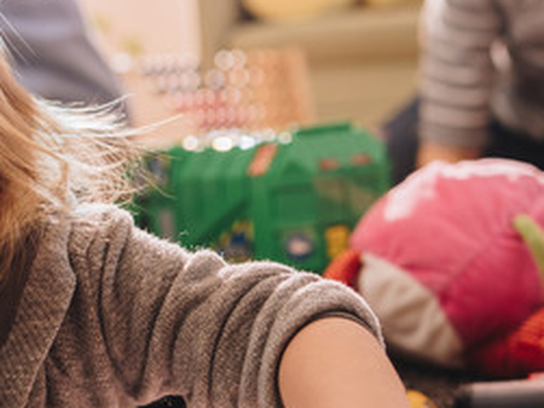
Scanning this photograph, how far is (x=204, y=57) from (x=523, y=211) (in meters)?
1.42

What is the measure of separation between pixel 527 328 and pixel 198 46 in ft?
4.89

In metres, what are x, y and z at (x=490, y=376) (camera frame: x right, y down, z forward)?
(0.18, 0.14, 0.91)

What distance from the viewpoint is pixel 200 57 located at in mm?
2261

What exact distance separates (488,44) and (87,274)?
0.93 meters

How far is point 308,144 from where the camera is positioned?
102 centimetres

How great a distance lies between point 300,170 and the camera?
0.97m

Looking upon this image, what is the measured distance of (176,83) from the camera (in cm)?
244

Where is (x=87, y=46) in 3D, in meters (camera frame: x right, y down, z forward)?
(-0.20, -0.17, 1.18)

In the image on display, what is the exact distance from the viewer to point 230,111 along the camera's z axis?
206 centimetres

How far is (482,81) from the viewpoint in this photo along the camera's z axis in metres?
1.39

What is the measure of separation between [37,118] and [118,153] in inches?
3.4

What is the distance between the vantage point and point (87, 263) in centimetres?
58

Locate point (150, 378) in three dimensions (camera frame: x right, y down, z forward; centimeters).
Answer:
(-6, 9, 57)

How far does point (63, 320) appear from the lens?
567mm

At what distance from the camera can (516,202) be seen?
0.91 m

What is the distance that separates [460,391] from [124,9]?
3.30 m
